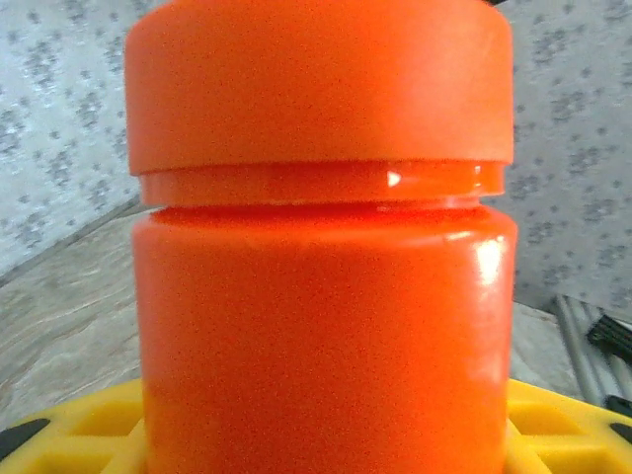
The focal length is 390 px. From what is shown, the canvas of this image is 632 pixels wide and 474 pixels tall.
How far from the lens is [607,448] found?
0.182 feet

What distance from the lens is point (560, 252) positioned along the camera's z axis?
64.5 cm

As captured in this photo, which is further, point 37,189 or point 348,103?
point 37,189

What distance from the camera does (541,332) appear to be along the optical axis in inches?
22.95

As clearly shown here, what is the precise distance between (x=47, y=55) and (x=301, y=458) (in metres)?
0.551

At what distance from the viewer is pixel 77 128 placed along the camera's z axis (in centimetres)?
50.8

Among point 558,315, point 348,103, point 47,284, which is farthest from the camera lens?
point 558,315

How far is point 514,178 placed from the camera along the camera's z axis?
2.006ft

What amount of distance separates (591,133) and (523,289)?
0.936ft

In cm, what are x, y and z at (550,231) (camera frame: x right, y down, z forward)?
(37.9, -1.0, 63.4)

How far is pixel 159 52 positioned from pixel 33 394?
1.412 feet

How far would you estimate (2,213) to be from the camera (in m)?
0.444

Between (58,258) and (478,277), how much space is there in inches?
23.11

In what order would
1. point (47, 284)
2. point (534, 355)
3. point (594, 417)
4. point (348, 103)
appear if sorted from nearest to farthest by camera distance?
point (348, 103) < point (594, 417) < point (47, 284) < point (534, 355)

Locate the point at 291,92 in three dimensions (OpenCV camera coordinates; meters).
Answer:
(-0.003, -0.016, 0.043)

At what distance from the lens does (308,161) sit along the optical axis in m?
0.044

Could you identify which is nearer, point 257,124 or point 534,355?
point 257,124

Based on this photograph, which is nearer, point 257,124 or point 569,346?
point 257,124

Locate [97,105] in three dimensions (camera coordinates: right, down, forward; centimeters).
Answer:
(-30.7, -18.2, 52.8)

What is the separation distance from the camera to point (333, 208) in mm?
47

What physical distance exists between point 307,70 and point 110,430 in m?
0.069

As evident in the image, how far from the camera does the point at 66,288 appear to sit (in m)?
0.467

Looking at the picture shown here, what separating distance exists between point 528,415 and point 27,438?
82 mm
